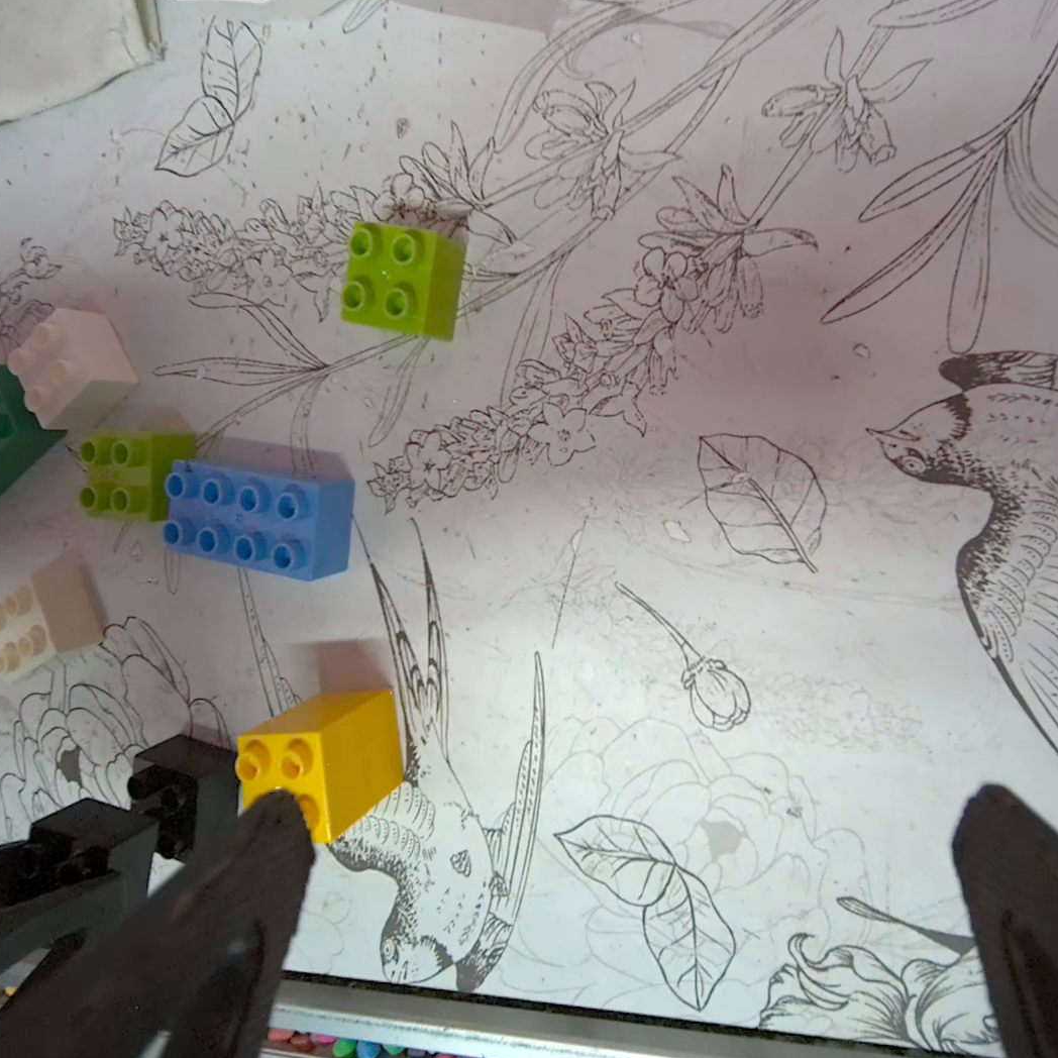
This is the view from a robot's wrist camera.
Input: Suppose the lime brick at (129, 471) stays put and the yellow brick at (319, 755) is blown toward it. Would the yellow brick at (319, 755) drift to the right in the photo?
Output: no
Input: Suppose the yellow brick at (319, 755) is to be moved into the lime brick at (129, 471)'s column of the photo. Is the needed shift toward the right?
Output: no
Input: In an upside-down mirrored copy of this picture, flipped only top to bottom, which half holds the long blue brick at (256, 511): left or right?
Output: left
